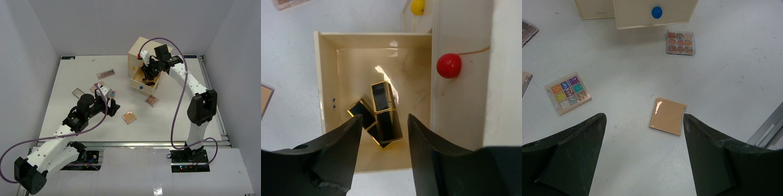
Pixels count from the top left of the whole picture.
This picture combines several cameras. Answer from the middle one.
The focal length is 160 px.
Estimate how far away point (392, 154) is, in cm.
21.0
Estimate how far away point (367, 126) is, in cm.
21.4
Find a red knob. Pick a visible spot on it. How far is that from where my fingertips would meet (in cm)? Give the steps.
Where the fingertips would meet: at (384, 118), depth ~ 14.9 cm
Red knob: at (448, 65), depth ~ 11.8 cm
Forward = object depth - fingertip depth = 11.8 - 14.9 = -3.1 cm
Right of the fingertips ~ 4.8 cm
Down from the fingertips ~ -4.3 cm
Distance = sqrt(forward**2 + right**2 + down**2) = sqrt((-3.1)**2 + 4.8**2 + (-4.3)**2) = 7.2 cm
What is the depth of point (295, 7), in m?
0.277
